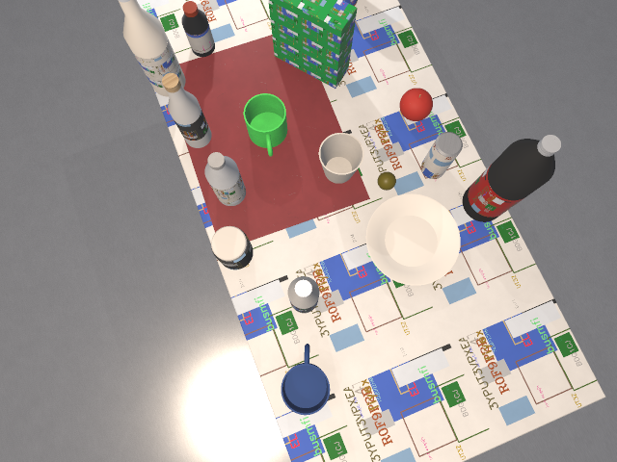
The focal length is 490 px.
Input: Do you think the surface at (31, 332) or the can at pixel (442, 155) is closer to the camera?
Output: The can at pixel (442, 155)
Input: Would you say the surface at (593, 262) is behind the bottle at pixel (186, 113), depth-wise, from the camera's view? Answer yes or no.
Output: Yes
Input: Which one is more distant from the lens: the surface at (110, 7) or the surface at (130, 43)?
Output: The surface at (110, 7)
